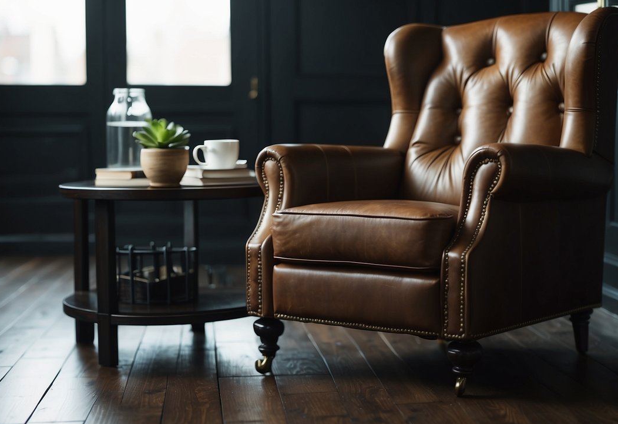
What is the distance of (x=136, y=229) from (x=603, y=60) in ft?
9.62

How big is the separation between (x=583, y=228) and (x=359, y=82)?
248 cm

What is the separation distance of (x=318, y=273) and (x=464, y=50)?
3.13 ft

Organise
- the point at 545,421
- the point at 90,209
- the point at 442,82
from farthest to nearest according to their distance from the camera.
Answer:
the point at 90,209 → the point at 442,82 → the point at 545,421

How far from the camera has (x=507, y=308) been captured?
188 cm

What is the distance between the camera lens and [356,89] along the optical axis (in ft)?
14.5

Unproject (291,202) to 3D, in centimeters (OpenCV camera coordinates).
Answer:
(-5, -3, 211)

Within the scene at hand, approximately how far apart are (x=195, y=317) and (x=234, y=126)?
2.40 m

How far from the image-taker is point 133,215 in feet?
14.4

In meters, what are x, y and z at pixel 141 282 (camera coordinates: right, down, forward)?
(-0.50, 0.21, 2.32)

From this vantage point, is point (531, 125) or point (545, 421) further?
point (531, 125)

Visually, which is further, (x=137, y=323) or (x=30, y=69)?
(x=30, y=69)

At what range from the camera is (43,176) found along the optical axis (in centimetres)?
442

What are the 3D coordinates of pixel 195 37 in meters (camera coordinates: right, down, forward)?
(-0.64, -0.98, 4.40)

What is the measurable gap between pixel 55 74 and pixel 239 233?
4.47ft

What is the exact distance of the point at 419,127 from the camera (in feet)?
8.22

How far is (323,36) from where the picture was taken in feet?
14.4

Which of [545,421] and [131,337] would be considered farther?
[131,337]

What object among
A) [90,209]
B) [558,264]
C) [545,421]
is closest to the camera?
[545,421]

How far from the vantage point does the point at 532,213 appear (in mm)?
1933

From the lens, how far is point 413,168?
2.45m

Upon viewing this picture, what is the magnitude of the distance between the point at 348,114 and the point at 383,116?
203 mm

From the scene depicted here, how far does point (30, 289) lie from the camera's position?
3344 millimetres
